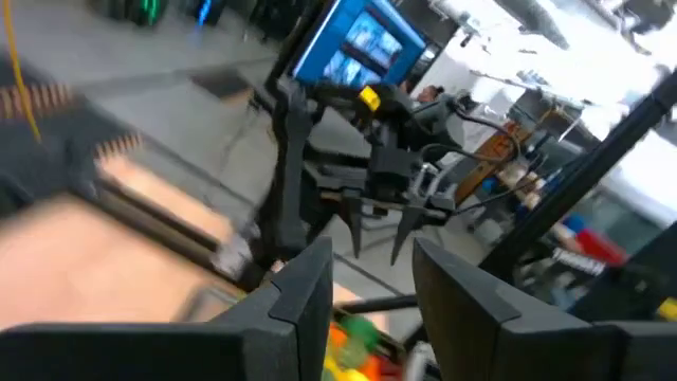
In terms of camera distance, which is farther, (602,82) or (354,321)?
(602,82)

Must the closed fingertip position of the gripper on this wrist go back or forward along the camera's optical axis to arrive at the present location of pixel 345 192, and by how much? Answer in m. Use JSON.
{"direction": "forward", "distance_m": 0.338}

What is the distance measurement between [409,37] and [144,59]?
295.9 centimetres

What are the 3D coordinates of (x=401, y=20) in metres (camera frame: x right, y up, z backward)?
(0.240, 0.691, -1.361)

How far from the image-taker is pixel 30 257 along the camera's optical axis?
1.583 feet

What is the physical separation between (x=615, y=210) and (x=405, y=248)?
2452 millimetres

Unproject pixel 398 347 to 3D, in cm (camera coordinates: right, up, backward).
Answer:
(12.3, -33.2, -73.7)

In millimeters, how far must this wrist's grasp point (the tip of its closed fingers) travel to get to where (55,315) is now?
530

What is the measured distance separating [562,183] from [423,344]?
0.41 m

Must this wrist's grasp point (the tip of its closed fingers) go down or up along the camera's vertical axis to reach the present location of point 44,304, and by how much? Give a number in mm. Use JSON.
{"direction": "down", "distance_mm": 127}

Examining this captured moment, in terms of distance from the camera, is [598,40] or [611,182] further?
[611,182]

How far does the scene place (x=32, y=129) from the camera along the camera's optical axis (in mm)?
1779

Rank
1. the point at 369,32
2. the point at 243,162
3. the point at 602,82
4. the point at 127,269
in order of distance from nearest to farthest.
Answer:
the point at 127,269 < the point at 369,32 < the point at 243,162 < the point at 602,82

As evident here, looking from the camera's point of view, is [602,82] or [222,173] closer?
[222,173]

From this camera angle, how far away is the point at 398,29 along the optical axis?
1380mm

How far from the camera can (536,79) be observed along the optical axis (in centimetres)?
421.3

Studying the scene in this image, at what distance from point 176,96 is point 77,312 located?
3.08 meters

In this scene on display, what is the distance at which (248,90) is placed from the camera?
14.655 ft

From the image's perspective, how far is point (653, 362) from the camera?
0.117 feet

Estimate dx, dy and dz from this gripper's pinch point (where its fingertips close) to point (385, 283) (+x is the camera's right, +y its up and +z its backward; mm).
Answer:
(350, -708, -2681)

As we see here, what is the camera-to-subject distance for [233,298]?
2.103 feet

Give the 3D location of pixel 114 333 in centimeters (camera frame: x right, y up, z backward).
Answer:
(-2.4, -1.5, -3.5)

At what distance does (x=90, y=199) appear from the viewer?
607 mm

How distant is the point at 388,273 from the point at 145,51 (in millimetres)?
3284

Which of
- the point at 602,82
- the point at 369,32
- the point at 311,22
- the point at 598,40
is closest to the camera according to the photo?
the point at 311,22

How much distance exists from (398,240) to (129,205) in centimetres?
52.1

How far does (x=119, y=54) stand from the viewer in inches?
122.02
